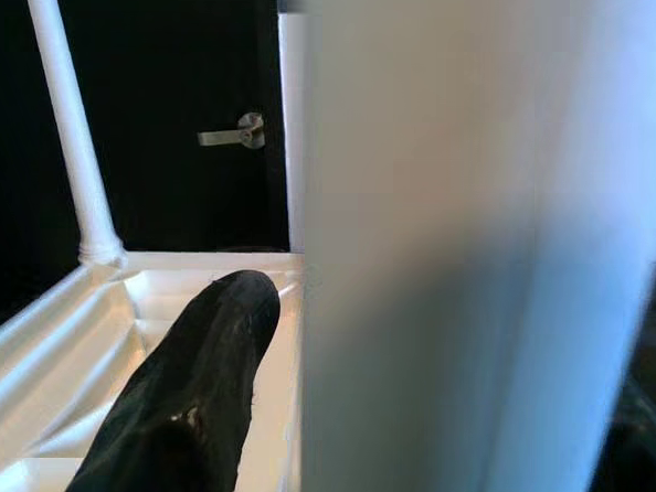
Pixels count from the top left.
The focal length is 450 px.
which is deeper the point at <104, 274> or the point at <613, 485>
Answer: the point at <104, 274>
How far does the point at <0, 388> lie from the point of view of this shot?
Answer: 40.6 cm
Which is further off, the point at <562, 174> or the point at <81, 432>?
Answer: the point at <81, 432>
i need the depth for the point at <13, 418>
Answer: 38.2 cm
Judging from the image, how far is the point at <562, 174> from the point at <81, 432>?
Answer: 43.3 cm
